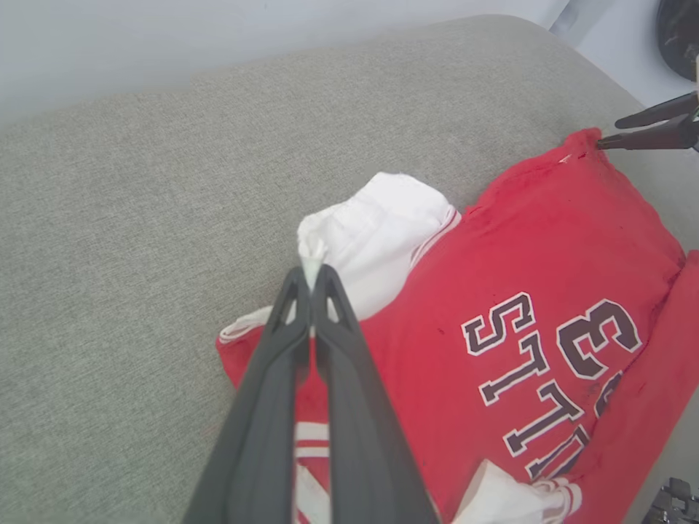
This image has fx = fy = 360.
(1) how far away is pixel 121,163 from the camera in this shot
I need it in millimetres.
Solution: That's 257 mm.
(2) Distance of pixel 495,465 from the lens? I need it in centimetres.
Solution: About 21.3 cm from the camera.
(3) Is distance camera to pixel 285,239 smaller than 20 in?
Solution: Yes.
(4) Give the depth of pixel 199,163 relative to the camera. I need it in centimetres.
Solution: Looks like 26.9 cm.
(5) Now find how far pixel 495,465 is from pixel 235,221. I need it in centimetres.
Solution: Roughly 22.4 cm.
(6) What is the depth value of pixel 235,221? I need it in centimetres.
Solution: 24.9 cm.
